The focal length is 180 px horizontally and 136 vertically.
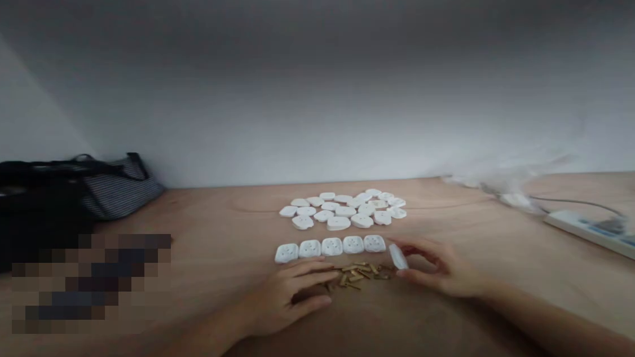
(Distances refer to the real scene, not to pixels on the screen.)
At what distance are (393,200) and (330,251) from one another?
0.839ft

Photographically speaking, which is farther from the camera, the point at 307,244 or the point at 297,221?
the point at 297,221

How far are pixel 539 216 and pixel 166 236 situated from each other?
2.734 feet

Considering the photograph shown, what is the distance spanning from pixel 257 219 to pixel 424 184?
51.1cm

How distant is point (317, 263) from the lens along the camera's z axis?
288mm

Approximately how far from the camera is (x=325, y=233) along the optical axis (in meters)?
0.386

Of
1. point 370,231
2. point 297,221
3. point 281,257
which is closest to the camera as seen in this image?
point 281,257

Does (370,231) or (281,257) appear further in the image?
(370,231)

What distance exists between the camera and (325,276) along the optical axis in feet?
0.871

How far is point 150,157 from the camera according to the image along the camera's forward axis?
99.2 cm

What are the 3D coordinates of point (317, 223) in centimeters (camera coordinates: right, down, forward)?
(0.1, 13.4, 41.9)

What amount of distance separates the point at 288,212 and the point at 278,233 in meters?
0.083

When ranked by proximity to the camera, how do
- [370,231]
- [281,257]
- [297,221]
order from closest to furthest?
[281,257] < [370,231] < [297,221]

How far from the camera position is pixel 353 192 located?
1.818ft

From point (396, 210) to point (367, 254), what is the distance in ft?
0.573

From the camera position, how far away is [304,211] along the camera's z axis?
1.551 feet

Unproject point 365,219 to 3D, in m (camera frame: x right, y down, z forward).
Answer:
(0.110, 0.123, 0.406)

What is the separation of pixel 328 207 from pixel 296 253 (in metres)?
0.171

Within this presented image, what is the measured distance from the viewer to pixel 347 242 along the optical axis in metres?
0.351

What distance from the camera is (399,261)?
241 millimetres

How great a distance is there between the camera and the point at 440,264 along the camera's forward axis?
0.215m

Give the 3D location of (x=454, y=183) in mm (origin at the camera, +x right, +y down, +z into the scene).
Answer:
(452, 23, 543)
